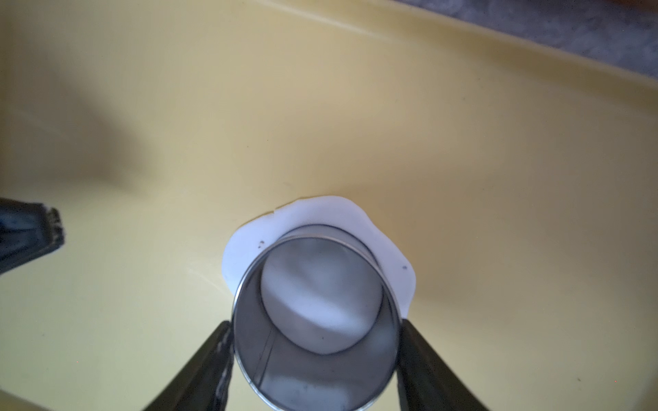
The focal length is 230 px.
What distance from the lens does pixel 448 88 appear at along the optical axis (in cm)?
10.9

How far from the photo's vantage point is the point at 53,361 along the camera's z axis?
144 mm

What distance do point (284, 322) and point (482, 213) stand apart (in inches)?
4.44

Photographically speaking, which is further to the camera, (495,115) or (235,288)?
(235,288)

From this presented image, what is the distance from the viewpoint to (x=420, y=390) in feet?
0.259

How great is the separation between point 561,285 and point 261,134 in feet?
0.549

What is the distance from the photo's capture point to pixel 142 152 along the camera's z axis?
124 millimetres

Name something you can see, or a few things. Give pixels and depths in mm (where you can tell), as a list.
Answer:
- metal ring cutter (314,377)
- yellow tray (356,107): 113 mm
- dough (314,213): 120 mm

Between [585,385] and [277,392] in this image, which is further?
[585,385]

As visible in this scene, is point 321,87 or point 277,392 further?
point 321,87

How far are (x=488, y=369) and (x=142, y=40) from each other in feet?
0.797

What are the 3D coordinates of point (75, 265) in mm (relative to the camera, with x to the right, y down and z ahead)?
(-142, 35, 135)

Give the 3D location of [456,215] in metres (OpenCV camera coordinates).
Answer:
(0.071, 0.006, 0.115)

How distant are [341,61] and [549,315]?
6.27 inches

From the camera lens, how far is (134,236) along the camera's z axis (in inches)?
5.13

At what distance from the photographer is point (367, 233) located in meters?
0.117

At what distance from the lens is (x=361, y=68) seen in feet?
0.364

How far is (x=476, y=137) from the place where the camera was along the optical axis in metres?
0.111
